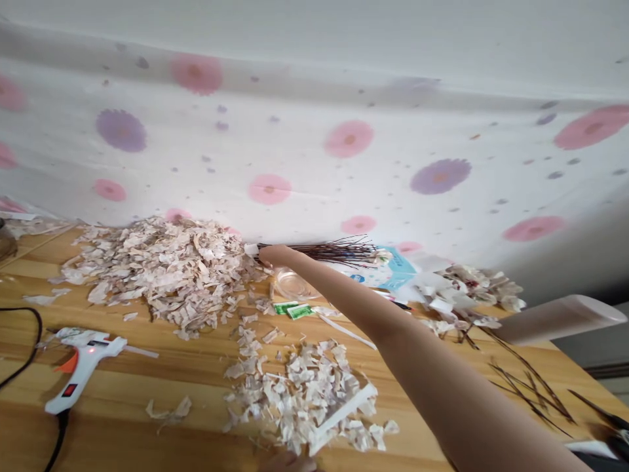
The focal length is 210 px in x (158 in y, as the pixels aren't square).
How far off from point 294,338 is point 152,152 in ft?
1.806

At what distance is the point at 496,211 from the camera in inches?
23.00

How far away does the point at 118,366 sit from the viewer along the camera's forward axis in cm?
24.0

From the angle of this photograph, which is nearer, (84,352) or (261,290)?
(84,352)

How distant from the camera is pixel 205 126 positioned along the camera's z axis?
1.038 feet

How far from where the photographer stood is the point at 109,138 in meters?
0.292

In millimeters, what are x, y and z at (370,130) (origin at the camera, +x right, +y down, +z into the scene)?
(87, -238, 388)

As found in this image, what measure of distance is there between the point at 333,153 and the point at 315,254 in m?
0.292

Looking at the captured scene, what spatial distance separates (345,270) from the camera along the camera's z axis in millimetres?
527

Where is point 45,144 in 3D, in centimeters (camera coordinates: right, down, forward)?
(-51.9, -24.2, 26.8)

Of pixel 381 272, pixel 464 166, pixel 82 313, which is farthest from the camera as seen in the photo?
pixel 381 272

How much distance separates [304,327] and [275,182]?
39.5 centimetres

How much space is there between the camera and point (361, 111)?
0.360 metres

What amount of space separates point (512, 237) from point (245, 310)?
2.244 ft

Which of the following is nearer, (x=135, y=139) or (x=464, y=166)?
(x=135, y=139)

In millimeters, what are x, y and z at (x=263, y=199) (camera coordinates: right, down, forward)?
(-117, -112, 459)

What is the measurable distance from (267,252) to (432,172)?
0.383 m

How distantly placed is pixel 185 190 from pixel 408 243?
595mm

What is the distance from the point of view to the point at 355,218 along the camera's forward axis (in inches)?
21.54

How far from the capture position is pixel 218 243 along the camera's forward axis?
45.9cm

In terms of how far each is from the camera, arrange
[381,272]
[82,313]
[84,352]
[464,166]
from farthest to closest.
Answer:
[381,272] → [464,166] → [82,313] → [84,352]

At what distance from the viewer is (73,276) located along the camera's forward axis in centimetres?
30.9
